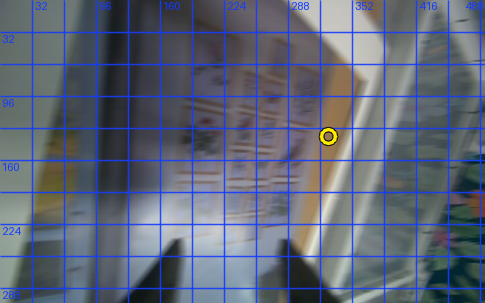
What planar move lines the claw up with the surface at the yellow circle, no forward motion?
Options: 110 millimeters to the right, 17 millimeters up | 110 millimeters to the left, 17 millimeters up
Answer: 110 millimeters to the right, 17 millimeters up
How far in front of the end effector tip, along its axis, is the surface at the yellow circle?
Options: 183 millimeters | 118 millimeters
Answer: 118 millimeters
